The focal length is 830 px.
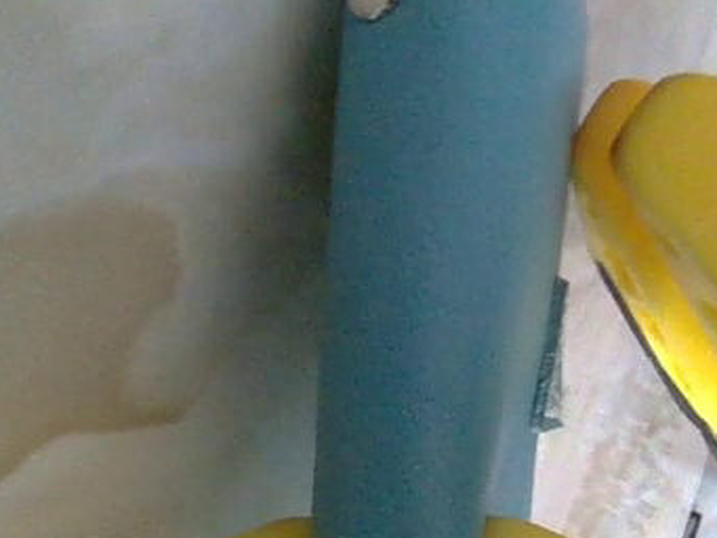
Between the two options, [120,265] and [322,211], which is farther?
[322,211]

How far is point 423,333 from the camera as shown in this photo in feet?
0.24

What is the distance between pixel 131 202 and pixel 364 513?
3.6cm

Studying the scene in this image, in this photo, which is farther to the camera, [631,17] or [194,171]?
[631,17]

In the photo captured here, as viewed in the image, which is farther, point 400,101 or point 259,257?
point 259,257

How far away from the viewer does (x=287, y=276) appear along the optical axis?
0.10 m

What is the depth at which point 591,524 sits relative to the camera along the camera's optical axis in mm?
310

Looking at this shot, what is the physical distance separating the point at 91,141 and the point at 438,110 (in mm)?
31

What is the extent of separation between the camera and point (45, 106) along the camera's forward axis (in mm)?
68

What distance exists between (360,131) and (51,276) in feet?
0.10

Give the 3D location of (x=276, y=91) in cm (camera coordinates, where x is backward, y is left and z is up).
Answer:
(-9.0, 0.9, 1.9)

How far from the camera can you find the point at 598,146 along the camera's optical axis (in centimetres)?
12.4

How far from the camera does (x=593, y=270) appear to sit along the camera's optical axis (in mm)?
212

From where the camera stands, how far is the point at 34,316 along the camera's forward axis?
2.88 inches

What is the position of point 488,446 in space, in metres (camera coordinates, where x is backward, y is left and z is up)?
(-0.079, -0.012, -0.017)

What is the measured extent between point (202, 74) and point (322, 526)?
44 mm

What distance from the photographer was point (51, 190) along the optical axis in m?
0.07

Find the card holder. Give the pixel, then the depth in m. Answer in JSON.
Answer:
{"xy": [444, 274], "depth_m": 0.075}
